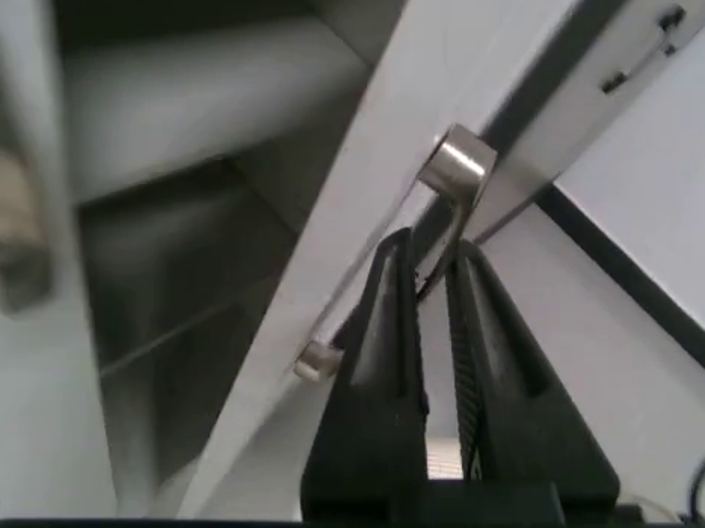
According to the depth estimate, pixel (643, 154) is 93 centimeters from the camera.
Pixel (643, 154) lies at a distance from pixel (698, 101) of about 13 centimeters.
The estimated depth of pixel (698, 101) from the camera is 87 centimeters.
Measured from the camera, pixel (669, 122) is 90 centimeters away.
